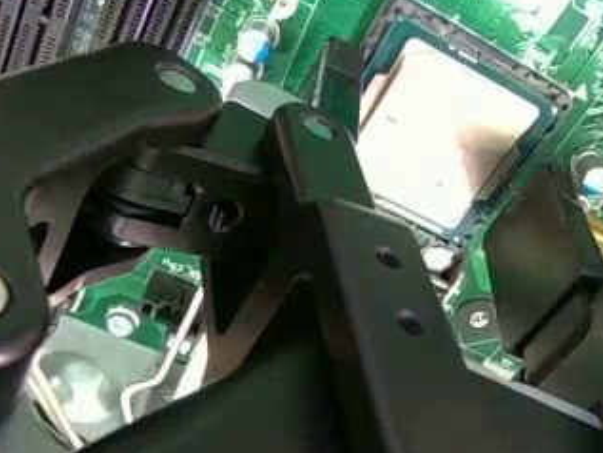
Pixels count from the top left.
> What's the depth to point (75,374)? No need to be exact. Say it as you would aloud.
twenty-two centimetres
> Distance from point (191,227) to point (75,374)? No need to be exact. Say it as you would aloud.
twelve centimetres
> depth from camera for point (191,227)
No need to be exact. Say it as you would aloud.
eleven centimetres
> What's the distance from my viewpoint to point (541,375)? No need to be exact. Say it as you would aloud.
twelve centimetres
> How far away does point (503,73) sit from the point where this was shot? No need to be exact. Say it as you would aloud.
fifteen centimetres
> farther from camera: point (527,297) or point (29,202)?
point (527,297)
